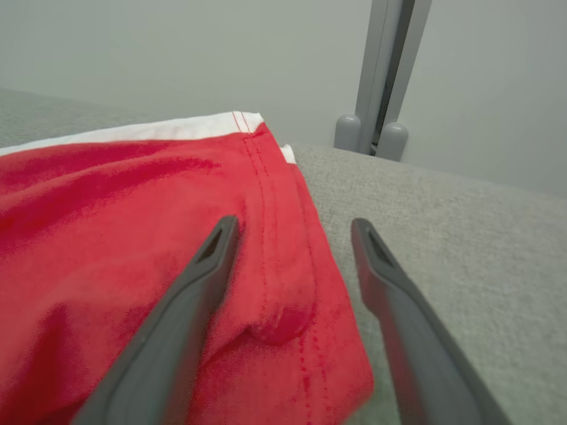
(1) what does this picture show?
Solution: it shows a gripper's two fingers reaching toward some crumpled red cloth on a grey surface.
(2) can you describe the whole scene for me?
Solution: a piece of bright red fabric with a white edge lies rumpled on a grey surface, with two dark, blurry gripper fingers in the foreground. behind it is a plain pale wall, with some grey upright parts with rounded ends standing near the back edge.
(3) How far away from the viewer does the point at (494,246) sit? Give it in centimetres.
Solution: I'd say 14.0 centimetres.
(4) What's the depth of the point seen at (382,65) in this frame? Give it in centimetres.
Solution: Maybe 37.2 centimetres.
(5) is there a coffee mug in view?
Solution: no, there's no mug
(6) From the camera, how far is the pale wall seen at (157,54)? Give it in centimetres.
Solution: I'd estimate 48.5 centimetres.
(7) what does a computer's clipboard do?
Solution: it temporarily holds something you've copied or cut so you can paste it somewhere else.
